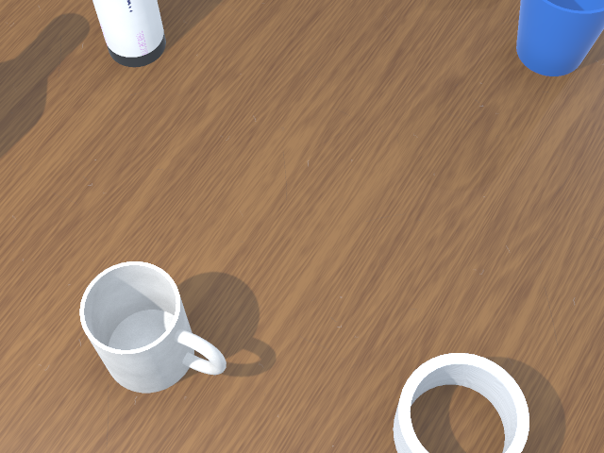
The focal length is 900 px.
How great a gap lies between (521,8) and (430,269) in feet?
0.825

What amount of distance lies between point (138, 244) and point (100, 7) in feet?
0.696

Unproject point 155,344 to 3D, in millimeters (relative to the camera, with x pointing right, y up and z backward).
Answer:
(-102, -83, -626)

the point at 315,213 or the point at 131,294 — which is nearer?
the point at 131,294

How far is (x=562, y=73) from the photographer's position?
0.834 m

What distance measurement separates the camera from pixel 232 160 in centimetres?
79.9

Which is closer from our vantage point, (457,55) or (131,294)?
(131,294)

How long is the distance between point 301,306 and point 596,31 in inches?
13.78

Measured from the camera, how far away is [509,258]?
0.751 m

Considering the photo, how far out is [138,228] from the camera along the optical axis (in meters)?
0.768

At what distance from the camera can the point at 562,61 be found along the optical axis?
32.06 inches

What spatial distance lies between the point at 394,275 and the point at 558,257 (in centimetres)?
13.8

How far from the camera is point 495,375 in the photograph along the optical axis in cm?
65.3

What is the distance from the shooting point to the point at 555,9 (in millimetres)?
749

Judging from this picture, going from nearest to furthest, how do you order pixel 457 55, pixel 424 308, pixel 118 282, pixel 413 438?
pixel 413 438
pixel 118 282
pixel 424 308
pixel 457 55

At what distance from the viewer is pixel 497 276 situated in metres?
0.742

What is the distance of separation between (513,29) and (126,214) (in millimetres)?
408

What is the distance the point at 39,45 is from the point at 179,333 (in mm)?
374

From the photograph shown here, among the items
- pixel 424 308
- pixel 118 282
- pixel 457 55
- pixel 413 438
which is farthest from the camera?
pixel 457 55

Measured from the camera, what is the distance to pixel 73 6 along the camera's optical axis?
0.887 meters

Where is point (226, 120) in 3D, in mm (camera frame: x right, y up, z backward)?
(-69, 97, -820)

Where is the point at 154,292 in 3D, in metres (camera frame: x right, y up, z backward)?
(-0.114, -0.051, -0.695)

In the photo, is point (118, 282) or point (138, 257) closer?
point (118, 282)
